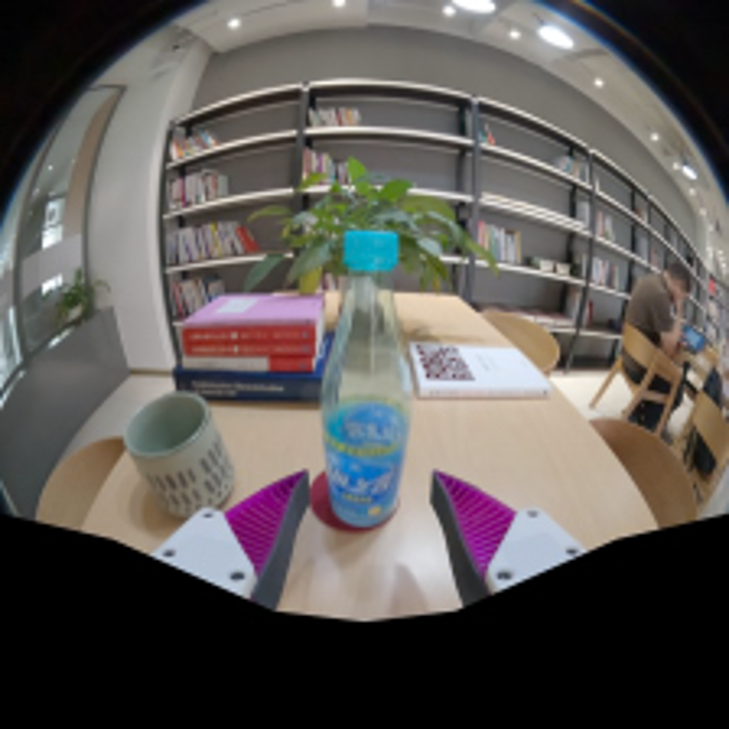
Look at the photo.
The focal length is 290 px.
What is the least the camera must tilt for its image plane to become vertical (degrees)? 28
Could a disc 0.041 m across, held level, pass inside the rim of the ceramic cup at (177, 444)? yes
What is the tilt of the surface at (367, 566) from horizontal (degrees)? 0
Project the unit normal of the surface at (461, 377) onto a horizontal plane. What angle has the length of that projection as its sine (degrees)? 1
